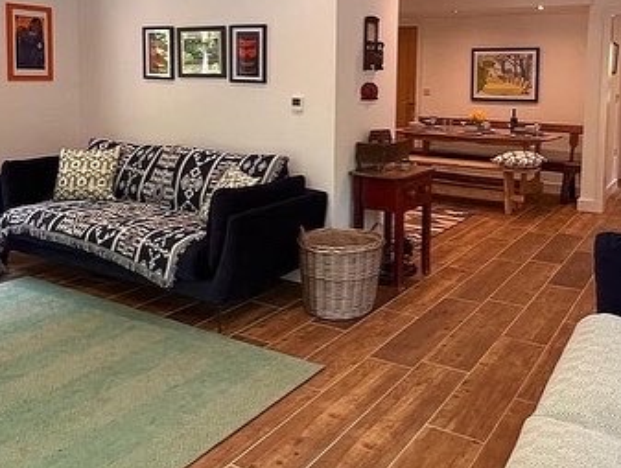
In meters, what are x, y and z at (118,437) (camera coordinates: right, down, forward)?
(-0.72, 0.75, 2.74)

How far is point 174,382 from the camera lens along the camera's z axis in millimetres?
3162

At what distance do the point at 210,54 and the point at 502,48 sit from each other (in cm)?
501

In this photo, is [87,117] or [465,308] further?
[87,117]

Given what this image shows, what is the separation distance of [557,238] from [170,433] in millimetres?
3984

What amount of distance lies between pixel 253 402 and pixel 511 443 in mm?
1106

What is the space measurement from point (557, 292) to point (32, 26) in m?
4.59

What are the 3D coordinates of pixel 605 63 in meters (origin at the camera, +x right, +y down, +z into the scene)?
(3.17, -1.83, 6.18)

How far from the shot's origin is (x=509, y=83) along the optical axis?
27.1ft

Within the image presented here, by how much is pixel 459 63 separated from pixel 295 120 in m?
5.00

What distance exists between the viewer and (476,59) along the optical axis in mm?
8445

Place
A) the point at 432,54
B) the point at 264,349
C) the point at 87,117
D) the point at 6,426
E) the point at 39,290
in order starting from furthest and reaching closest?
the point at 432,54 → the point at 87,117 → the point at 39,290 → the point at 264,349 → the point at 6,426

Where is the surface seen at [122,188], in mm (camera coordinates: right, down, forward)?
(-1393, -398, 4997)

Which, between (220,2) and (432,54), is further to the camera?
(432,54)

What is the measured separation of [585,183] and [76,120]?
5173mm

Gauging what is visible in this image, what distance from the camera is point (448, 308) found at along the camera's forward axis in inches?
157

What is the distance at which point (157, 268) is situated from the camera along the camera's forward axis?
3.89m

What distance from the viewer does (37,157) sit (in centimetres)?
546

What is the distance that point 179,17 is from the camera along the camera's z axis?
4.91 m

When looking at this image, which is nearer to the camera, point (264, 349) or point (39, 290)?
point (264, 349)

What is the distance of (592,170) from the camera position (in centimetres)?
654

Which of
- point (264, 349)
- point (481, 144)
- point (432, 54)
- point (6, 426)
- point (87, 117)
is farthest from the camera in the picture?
point (432, 54)

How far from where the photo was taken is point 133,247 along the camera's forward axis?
4.02m
